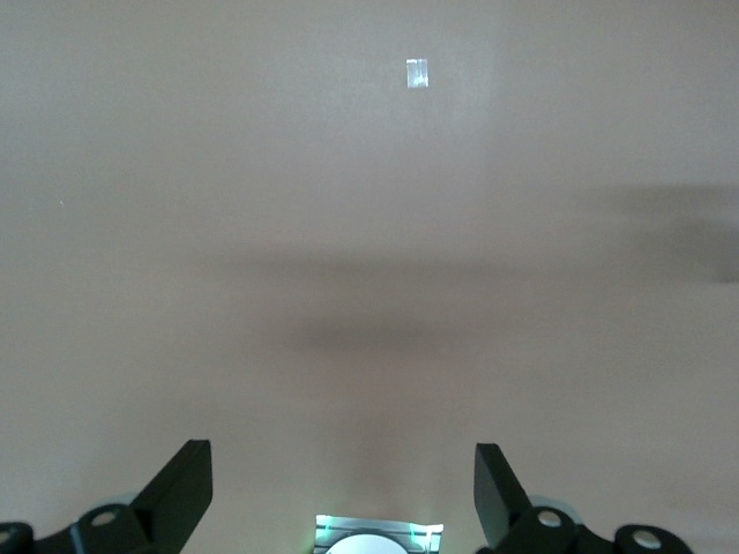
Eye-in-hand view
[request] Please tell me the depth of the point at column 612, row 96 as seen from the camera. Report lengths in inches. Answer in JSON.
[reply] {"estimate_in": 20.6}
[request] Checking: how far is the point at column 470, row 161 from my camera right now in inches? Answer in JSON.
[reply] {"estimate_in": 21.6}
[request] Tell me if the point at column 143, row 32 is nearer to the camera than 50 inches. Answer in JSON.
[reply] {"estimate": true}
